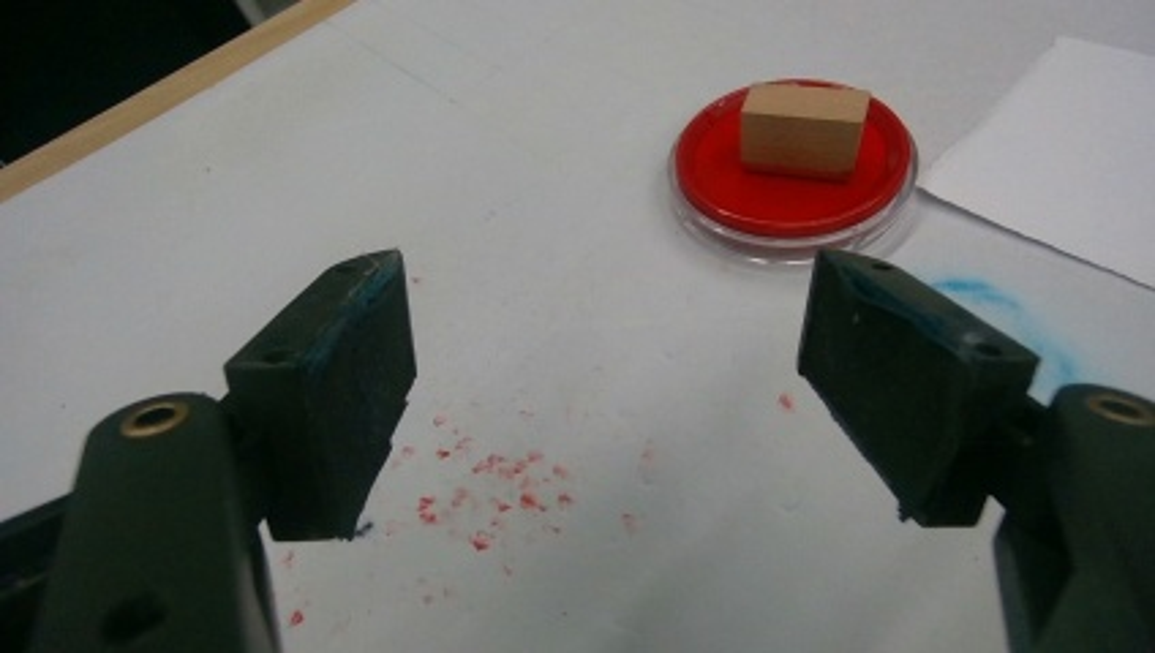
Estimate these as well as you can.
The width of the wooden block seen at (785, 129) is 1.3 inches.
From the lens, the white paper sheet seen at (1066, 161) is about 7.5 inches away.
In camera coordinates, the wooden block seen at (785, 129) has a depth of 7.1 inches.
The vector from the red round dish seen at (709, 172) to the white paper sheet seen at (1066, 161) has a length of 4.5 inches.
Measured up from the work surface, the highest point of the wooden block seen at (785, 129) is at 1.4 inches.
